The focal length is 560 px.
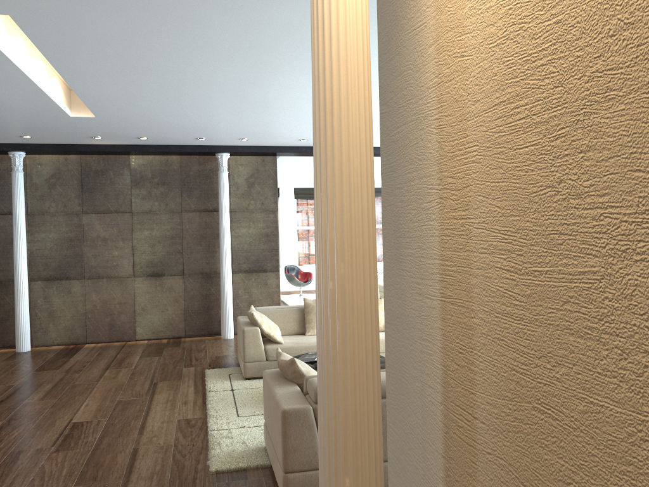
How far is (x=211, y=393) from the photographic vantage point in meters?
5.64

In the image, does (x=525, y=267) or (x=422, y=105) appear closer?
(x=525, y=267)

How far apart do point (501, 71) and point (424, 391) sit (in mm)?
960

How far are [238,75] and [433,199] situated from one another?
12.3 ft

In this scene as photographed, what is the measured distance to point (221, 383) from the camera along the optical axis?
6020mm

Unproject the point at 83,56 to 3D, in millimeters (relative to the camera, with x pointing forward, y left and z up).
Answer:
(4318, 1853, 1439)

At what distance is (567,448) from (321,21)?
1.14m

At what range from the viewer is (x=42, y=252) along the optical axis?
27.8ft

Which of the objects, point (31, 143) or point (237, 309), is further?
point (237, 309)

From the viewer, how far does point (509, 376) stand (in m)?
1.23

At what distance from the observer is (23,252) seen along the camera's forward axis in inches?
322

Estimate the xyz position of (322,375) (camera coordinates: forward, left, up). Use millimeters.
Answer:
(1489, 4, -350)

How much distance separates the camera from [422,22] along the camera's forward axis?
165 cm

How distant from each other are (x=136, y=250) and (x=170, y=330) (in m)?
1.36

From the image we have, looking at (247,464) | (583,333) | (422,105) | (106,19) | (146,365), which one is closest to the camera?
(583,333)

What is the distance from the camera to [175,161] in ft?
29.2

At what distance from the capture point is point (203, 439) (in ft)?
14.5

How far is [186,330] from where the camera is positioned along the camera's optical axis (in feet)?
29.3

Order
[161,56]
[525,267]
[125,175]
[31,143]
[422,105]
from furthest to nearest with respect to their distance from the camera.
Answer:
[125,175], [31,143], [161,56], [422,105], [525,267]

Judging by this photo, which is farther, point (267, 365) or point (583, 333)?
point (267, 365)

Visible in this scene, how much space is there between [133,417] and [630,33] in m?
5.02

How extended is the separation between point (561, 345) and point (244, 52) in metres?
3.83

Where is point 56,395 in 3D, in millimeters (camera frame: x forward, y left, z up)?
(5783, 2755, -1562)
